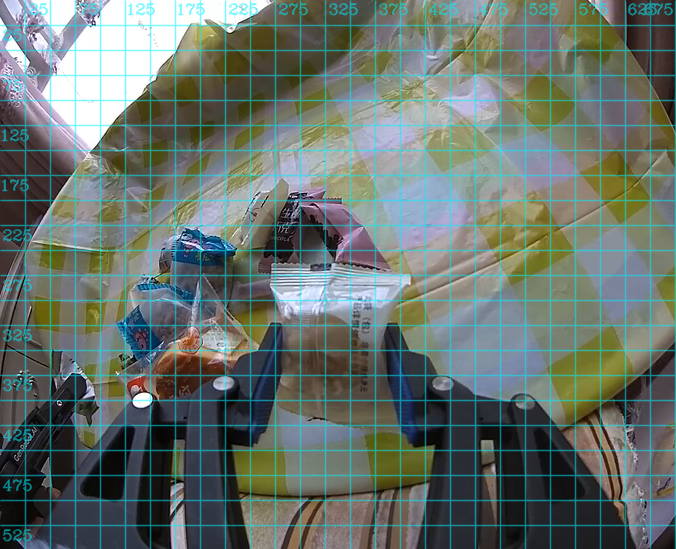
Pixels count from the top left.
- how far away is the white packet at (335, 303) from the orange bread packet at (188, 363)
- ~11.8 cm
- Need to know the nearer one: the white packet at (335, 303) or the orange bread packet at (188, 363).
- the white packet
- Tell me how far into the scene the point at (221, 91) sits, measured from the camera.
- ~42.5 cm
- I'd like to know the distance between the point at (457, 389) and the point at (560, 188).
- ~18.6 cm
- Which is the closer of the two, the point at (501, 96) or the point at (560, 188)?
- the point at (560, 188)
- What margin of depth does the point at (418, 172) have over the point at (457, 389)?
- ~14.4 cm
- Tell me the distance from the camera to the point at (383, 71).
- ~31.9 cm
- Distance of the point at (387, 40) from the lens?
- ~31.5 cm
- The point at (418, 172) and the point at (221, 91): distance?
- ~44.3 cm
